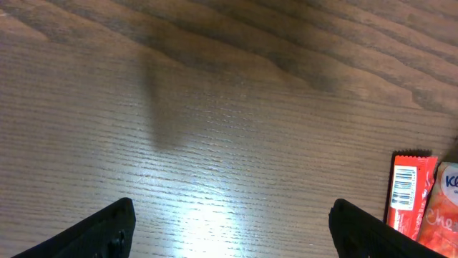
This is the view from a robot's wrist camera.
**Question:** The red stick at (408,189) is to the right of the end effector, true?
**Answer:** Yes.

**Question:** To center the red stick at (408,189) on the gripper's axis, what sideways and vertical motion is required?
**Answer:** Right: 13.2 cm, down: 4.3 cm.

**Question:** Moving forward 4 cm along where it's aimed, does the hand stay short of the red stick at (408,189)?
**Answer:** Yes.

